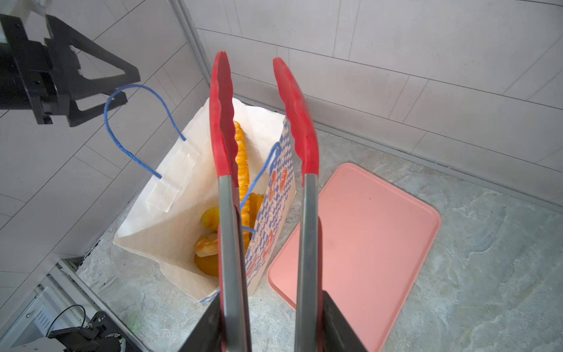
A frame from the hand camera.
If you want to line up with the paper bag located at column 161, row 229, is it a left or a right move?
left
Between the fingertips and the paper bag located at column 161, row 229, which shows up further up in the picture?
the paper bag located at column 161, row 229
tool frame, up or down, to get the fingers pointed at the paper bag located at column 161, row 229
down
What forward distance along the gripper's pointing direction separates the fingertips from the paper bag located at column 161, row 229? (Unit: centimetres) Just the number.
20.5
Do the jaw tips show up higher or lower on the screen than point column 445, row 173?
lower
